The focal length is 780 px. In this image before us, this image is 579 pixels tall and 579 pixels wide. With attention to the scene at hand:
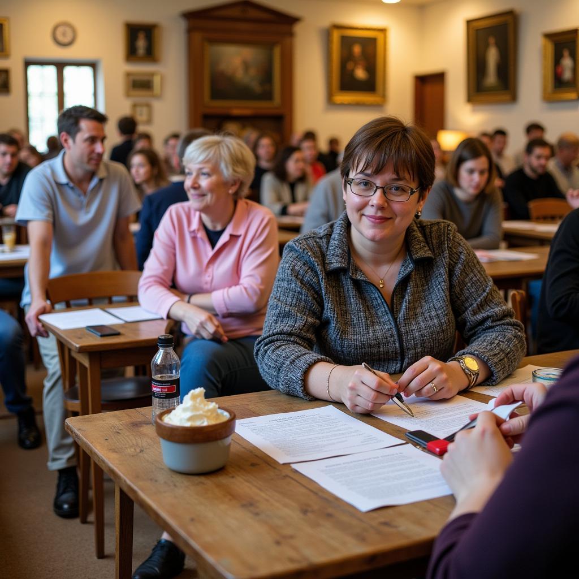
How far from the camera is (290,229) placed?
261 inches

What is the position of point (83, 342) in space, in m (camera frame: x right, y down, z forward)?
(-0.66, 0.17, 2.51)

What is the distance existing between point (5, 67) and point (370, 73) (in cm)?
566

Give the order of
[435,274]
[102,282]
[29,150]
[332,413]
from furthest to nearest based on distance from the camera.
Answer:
1. [29,150]
2. [102,282]
3. [435,274]
4. [332,413]

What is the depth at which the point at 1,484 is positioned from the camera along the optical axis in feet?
10.9

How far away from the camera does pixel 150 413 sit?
1690mm

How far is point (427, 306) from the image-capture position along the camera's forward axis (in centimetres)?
202

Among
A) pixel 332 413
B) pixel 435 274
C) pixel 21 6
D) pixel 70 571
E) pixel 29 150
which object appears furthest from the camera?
pixel 21 6

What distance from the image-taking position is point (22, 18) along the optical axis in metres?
10.7

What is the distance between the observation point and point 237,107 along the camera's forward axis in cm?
1183

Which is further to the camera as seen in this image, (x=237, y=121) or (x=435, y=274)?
(x=237, y=121)

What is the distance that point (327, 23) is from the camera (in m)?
12.4

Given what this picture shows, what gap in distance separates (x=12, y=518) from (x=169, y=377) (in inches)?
64.6

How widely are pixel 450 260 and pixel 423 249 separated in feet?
0.31

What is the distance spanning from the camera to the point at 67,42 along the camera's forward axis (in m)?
10.9

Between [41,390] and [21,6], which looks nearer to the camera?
[41,390]

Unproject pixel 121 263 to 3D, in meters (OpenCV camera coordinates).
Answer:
(-0.83, -0.13, 3.84)

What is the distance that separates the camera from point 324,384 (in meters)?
1.75

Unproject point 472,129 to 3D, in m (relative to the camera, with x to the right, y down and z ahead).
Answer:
(2.86, -2.49, 12.12)

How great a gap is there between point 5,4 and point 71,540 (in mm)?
9596

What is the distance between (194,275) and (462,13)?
10.6 meters

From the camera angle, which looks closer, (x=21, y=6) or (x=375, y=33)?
(x=21, y=6)

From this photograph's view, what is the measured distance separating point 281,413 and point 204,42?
1068 cm
